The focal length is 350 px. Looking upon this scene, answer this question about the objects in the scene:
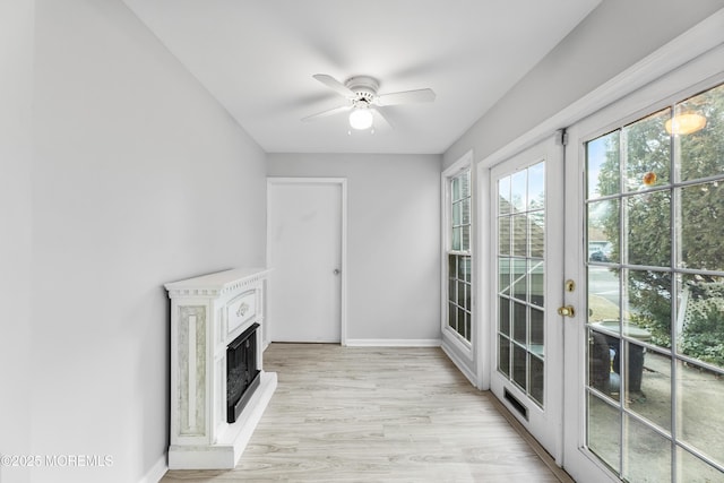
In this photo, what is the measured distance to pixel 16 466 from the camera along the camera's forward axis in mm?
906

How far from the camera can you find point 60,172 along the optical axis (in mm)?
1282

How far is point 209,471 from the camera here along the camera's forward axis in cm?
201

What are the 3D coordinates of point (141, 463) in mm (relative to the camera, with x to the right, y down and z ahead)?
(-1117, 1125, 1786)

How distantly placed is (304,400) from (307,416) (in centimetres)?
26

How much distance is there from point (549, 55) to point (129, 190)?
2375 mm

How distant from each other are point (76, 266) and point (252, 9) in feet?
4.49

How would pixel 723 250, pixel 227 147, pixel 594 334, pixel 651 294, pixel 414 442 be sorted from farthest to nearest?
pixel 227 147 > pixel 414 442 > pixel 594 334 > pixel 651 294 > pixel 723 250

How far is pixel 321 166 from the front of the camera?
14.3ft

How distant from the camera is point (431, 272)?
440cm

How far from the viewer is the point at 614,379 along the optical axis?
5.54ft

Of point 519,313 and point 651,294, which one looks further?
point 519,313

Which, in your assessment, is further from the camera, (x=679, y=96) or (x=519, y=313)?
(x=519, y=313)

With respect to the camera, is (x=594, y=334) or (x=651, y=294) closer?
(x=651, y=294)

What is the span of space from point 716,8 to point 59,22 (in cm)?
224

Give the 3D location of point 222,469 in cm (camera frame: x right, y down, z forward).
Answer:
(-80, 131, 202)

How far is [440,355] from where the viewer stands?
400 cm

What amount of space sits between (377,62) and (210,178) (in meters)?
1.47

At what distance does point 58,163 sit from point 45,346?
0.65 meters

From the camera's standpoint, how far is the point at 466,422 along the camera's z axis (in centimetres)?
255

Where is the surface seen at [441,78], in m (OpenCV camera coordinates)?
(0.54, -1.10, 2.38)

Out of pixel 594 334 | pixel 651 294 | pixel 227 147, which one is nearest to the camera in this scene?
pixel 651 294

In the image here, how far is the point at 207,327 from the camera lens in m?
2.02
